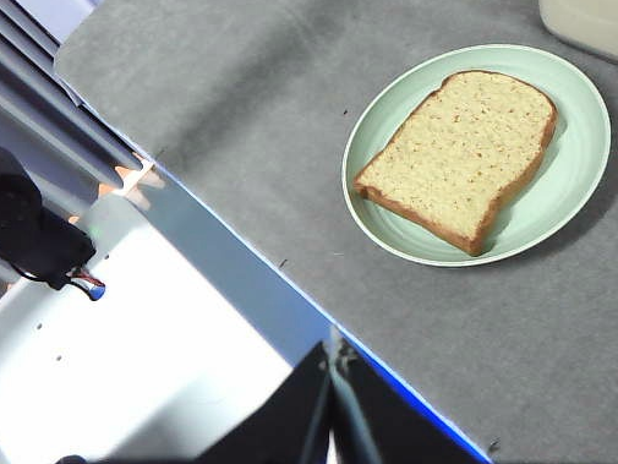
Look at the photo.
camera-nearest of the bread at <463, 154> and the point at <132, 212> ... the bread at <463, 154>
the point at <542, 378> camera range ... 34.2 centimetres
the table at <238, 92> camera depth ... 59.4 centimetres
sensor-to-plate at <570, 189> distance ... 38.6 centimetres
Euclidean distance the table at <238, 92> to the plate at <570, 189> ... 35.4 centimetres
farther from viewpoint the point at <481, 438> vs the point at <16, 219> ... the point at <16, 219>
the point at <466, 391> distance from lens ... 35.9 centimetres
